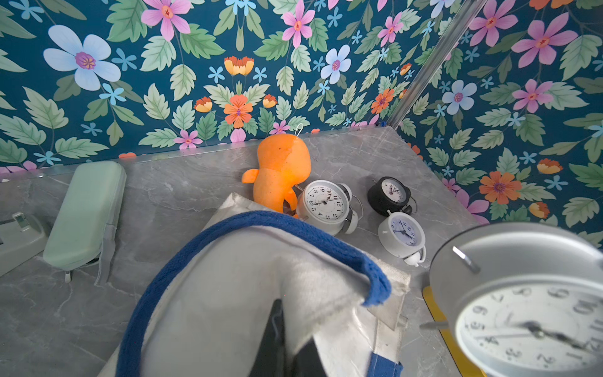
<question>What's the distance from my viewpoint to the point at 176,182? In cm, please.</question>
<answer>Roughly 44.6 centimeters from the viewpoint.</answer>
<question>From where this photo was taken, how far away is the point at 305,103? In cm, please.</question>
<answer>56.6 centimeters.</answer>
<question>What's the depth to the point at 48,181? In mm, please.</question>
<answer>It's 390 millimeters away.</answer>
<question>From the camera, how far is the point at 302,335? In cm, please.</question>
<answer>Around 7.0 centimeters.</answer>
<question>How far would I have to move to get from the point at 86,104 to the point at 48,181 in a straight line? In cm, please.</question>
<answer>They're about 15.8 centimeters apart.</answer>
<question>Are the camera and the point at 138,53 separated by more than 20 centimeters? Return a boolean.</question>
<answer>true</answer>
